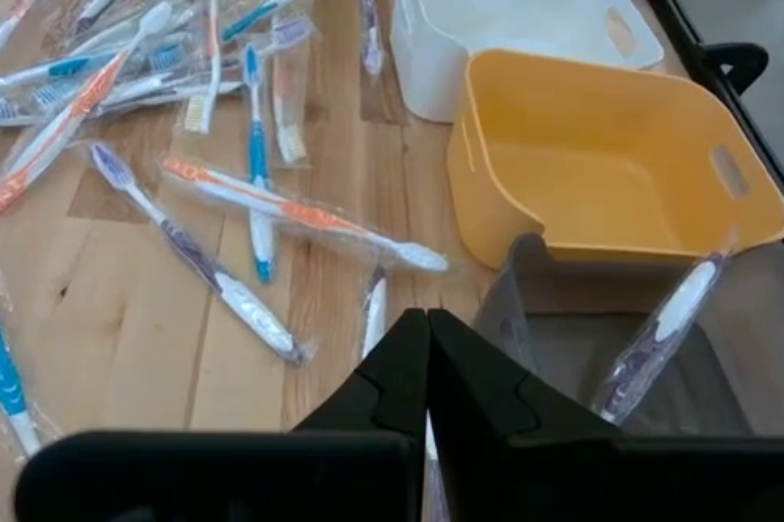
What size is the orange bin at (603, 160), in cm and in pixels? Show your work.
Physical size ≈ 21.0 cm
Edges: (448, 161), (751, 147)
Size in pixels = √((751 − 448)² + (161 − 147)²) = 303 px
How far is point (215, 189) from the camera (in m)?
0.32
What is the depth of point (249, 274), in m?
0.30
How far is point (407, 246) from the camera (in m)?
0.31
